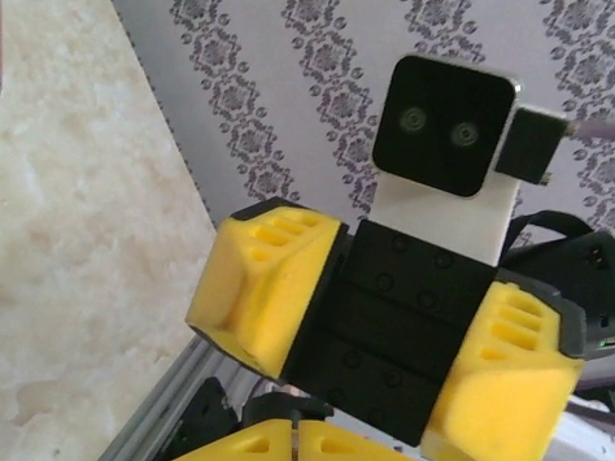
So how far away from us is the spot at (x=116, y=270) in this picture?
(1) 47.5 centimeters (2) 30.6 centimeters (3) 73.7 centimeters (4) 114.3 centimeters
(1)
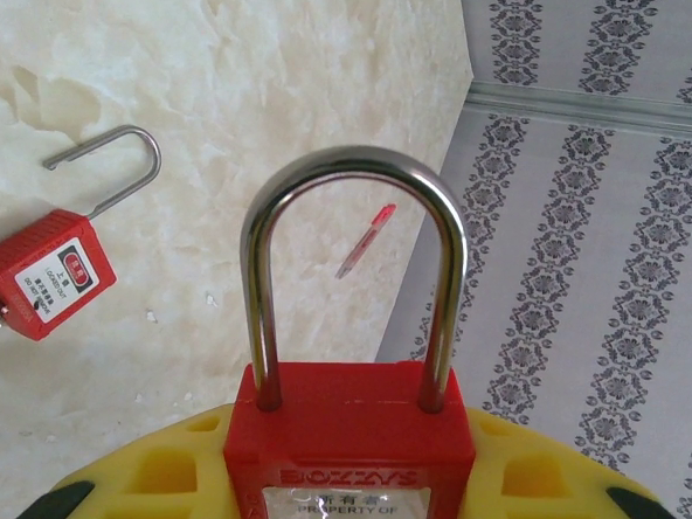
So how far away from us is the spot at (x=63, y=449) in this picture?
(1) 24.5 centimeters (2) 45.4 centimeters
(1)
